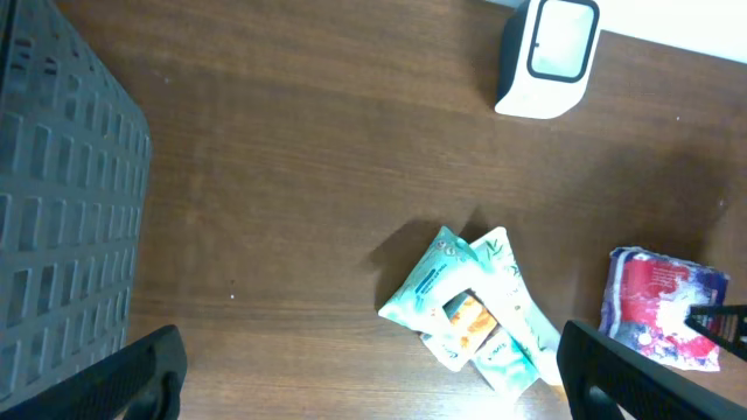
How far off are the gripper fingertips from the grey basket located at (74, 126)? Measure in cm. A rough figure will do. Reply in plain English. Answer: Looks like 23 cm.
